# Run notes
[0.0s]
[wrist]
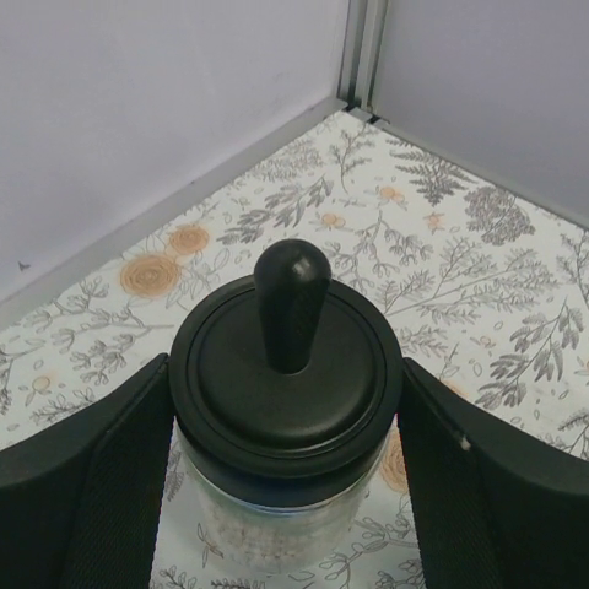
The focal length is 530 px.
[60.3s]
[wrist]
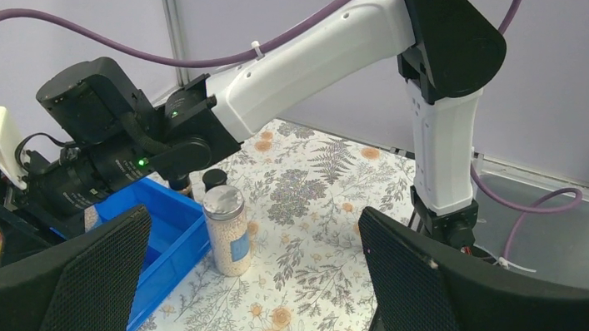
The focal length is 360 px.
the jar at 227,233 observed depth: 50.3 cm
